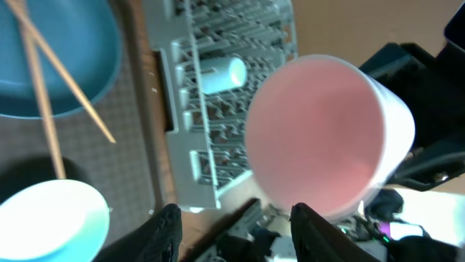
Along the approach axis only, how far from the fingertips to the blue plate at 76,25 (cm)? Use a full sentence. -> In the pointing direction, the distance still to close between the jaws and the blue plate at 76,25 is 27.2 centimetres.
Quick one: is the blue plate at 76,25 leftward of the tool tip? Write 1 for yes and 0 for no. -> 1
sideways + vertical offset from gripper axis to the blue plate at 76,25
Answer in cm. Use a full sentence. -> The in-plane displacement from the gripper axis to the blue plate at 76,25 amounts to 21.1 centimetres left and 6.2 centimetres up.
